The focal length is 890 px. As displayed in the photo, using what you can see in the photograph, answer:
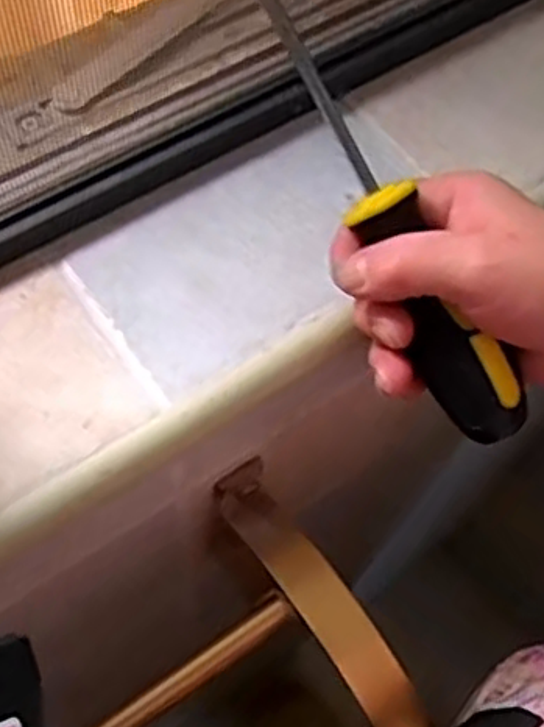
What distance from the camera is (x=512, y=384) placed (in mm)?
325

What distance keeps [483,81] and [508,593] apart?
0.91 m

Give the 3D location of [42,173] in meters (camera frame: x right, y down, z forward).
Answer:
(-0.091, -0.076, 0.352)

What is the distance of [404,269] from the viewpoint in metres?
0.30

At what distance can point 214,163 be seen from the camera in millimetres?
381

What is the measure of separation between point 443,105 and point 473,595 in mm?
920

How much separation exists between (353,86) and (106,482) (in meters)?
0.22

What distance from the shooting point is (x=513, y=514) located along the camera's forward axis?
115.6 centimetres

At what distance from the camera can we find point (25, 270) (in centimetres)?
34.9

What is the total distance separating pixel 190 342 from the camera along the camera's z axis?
33.9cm

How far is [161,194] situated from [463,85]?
0.494 feet

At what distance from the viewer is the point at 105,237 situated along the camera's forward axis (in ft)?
1.18

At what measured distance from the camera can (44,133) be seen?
15.03 inches

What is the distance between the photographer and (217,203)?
370 mm

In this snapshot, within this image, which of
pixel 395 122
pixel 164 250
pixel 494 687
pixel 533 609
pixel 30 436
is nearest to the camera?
pixel 30 436

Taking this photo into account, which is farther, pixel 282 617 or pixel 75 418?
pixel 282 617

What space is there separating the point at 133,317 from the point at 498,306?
0.443 feet

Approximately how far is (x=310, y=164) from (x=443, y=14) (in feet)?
0.35

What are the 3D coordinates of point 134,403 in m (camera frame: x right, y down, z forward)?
(-0.051, 0.015, 0.326)

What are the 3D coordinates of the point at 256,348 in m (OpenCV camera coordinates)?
(-0.006, -0.006, 0.341)

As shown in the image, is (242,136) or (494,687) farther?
(494,687)

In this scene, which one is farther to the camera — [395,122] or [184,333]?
[395,122]

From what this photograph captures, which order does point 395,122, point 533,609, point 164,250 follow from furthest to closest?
point 533,609, point 395,122, point 164,250
